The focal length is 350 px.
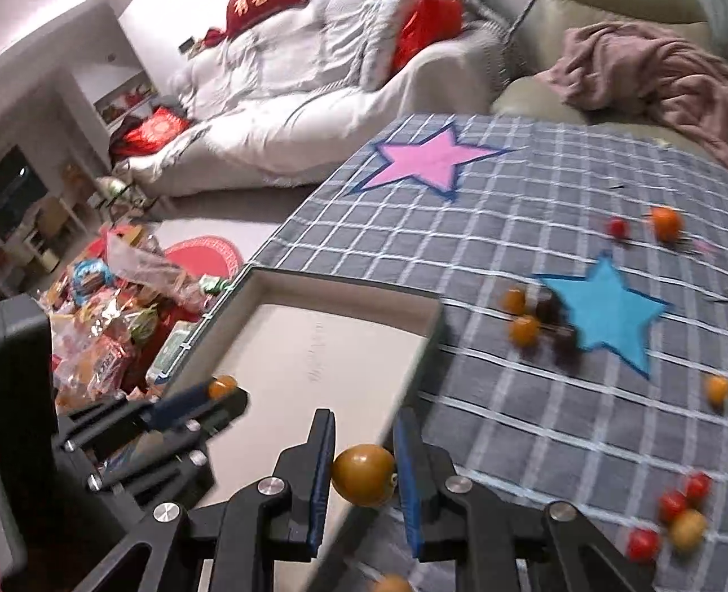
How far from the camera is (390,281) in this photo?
322 millimetres

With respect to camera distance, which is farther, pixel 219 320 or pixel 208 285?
pixel 208 285

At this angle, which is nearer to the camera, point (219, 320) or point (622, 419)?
point (622, 419)

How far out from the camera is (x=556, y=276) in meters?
0.269

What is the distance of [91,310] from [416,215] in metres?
0.718

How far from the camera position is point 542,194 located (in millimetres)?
347

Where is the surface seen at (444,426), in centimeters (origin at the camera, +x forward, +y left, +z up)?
(21.7, -5.5, -8.7)

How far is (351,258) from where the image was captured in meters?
0.363

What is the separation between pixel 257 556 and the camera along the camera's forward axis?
0.048 metres

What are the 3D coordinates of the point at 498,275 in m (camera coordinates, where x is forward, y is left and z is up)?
(0.289, -0.117, 0.020)

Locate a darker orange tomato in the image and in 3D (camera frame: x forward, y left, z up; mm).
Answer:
(364,474), at (96, 0, -54)

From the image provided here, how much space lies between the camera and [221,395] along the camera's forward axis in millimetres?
188

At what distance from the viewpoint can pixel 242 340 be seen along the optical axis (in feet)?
1.079

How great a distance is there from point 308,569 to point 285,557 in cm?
16.6

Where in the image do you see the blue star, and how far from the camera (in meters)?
(604, 309), 0.233 meters

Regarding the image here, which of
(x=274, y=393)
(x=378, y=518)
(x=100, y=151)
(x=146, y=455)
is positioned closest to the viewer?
(x=146, y=455)

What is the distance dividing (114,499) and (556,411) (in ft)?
0.837

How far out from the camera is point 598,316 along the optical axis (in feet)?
0.762

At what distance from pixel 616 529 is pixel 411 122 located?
2.087ft
